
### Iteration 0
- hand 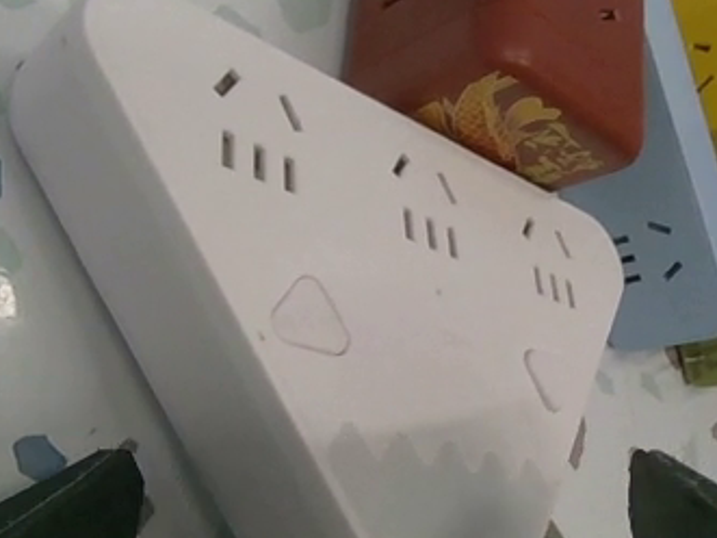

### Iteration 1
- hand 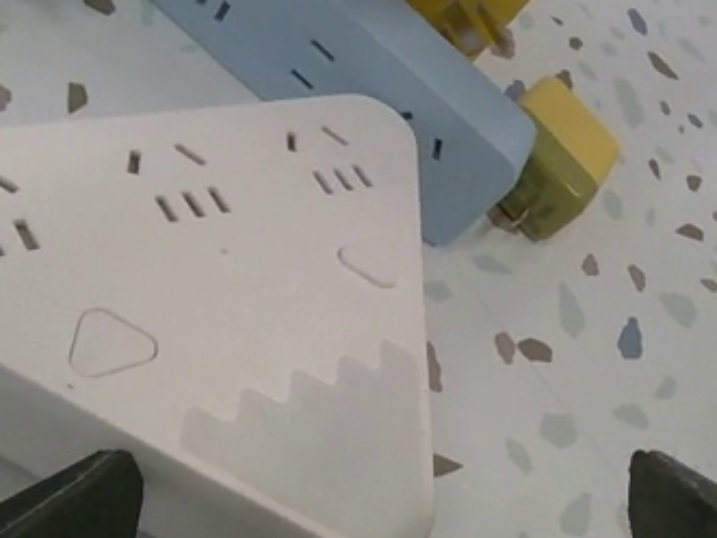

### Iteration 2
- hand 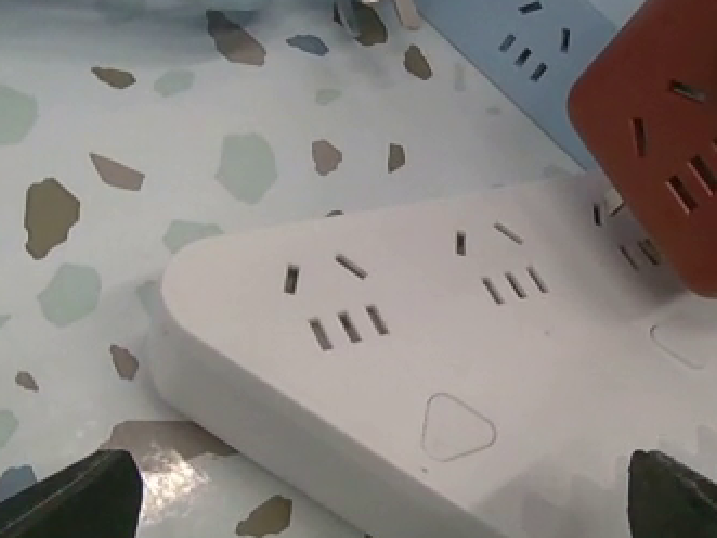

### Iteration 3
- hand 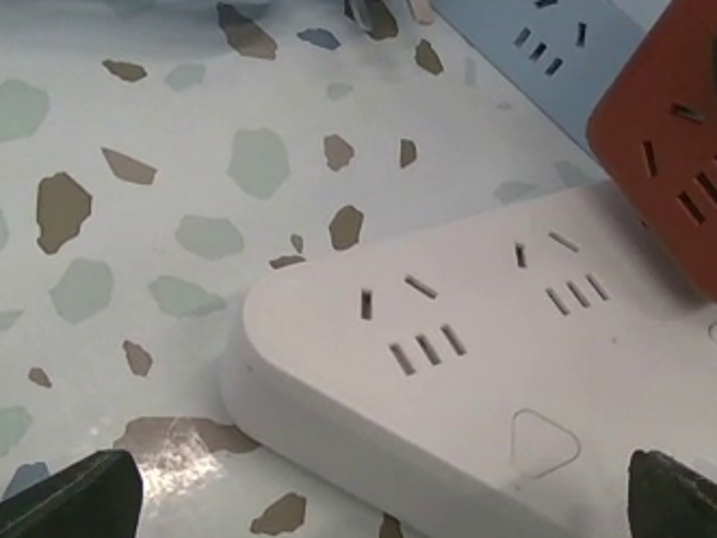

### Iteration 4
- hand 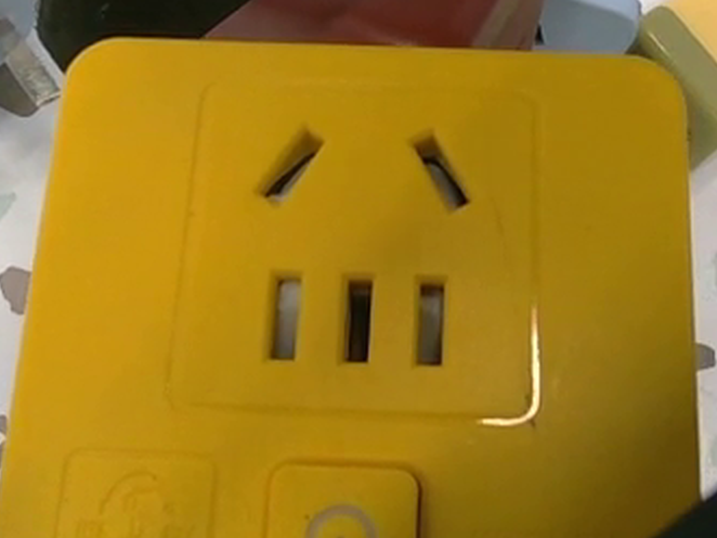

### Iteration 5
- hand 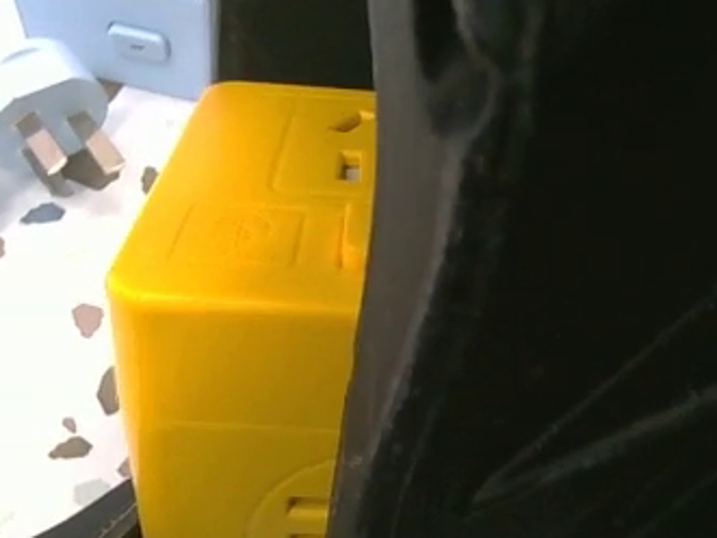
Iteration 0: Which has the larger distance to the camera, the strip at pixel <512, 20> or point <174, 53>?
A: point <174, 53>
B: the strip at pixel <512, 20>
B
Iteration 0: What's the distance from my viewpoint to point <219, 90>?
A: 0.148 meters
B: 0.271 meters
A
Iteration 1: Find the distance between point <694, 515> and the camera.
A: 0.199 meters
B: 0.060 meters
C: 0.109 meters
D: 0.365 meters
C
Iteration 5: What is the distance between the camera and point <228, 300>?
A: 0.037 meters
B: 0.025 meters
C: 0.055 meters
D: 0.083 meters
D
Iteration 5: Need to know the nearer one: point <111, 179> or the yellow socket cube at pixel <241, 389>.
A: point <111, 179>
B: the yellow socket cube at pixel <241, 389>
B
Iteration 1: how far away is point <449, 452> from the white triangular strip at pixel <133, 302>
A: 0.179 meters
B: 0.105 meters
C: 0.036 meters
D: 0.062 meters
B
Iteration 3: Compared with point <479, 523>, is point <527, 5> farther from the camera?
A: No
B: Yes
B
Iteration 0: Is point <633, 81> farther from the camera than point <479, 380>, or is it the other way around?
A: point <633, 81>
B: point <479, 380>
A
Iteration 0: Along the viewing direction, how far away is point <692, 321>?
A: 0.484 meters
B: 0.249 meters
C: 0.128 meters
B
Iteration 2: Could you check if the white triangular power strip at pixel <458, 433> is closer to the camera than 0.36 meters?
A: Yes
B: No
A
